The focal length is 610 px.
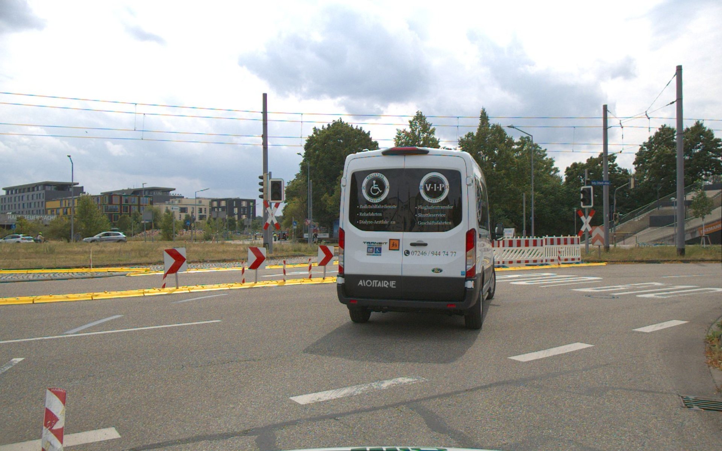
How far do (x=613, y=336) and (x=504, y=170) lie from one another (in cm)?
4861

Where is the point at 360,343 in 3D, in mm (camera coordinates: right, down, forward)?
(-87, 1461, 7659)

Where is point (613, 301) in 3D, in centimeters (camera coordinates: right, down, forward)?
(493, 151, 1214)

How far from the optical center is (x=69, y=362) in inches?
253

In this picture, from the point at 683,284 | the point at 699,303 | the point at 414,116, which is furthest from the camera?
the point at 414,116

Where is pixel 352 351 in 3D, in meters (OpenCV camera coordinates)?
(-0.19, 1.57, 7.72)

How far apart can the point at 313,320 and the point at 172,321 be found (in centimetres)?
211

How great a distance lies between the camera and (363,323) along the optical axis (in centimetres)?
905

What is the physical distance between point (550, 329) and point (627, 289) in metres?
6.69

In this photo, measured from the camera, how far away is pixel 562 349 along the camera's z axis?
7.47m

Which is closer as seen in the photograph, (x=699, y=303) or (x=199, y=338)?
(x=199, y=338)

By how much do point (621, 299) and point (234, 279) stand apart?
9.37m

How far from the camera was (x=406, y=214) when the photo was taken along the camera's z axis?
26.6 ft

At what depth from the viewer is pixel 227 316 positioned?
972 cm

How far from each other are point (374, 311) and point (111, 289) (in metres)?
7.17

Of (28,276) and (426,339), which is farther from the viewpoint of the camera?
(28,276)

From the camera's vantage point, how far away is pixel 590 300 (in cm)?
1228

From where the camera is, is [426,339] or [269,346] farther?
[426,339]

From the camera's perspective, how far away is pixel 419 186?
7.95m

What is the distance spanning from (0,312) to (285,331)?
5177 mm

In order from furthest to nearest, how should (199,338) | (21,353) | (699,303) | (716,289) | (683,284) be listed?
(683,284) > (716,289) > (699,303) > (199,338) > (21,353)

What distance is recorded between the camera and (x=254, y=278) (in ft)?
53.8

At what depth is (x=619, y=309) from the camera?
11.0 m
